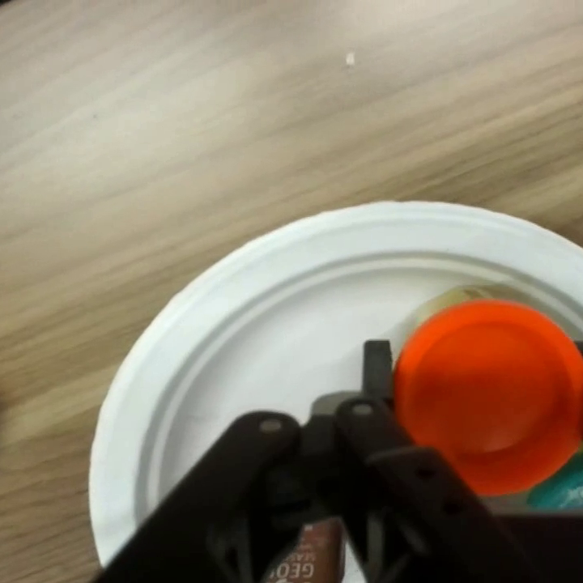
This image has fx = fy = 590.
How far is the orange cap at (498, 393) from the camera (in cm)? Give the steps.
Physical size ≈ 5.0 cm
Edge pixels: (420, 325), (571, 456)
Apparent size = √((571 − 420)² + (456 − 325)²) = 200 px
Distance = focal length × physical size ÷ apparent size = 590 × 5.0 ÷ 200 = 14.8 cm
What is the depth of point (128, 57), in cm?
19.0
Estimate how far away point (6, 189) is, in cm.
20.0
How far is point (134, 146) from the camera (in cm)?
19.7
